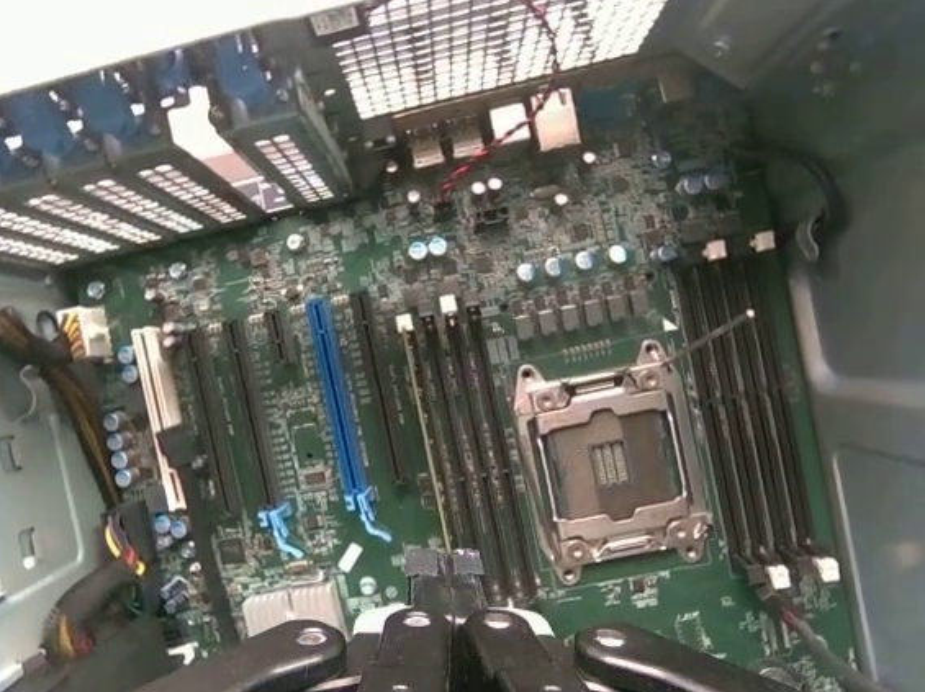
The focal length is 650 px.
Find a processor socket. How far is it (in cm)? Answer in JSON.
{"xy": [609, 458], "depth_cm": 29.5}
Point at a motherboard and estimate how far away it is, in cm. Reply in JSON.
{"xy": [532, 365], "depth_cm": 29.9}
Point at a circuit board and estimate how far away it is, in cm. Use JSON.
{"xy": [496, 249], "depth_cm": 29.9}
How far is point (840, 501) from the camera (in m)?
0.283
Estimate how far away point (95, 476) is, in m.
0.310
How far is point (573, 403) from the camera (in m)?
0.292
